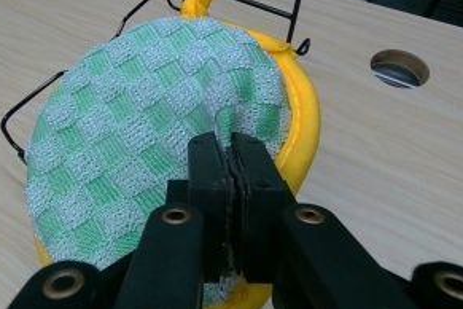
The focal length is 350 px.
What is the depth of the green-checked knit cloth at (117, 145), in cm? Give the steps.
Real span ≈ 10.4 cm
Opposite edges: (29, 205), (262, 49)
Apparent span = √((262 - 29)² + (205 - 49)²) = 280 px
Distance = focal length × real span / apparent span = 350 × 10.4 / 280 = 13.0 cm
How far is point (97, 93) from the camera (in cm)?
13.5
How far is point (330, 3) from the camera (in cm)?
36.9
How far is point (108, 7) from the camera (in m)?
0.39
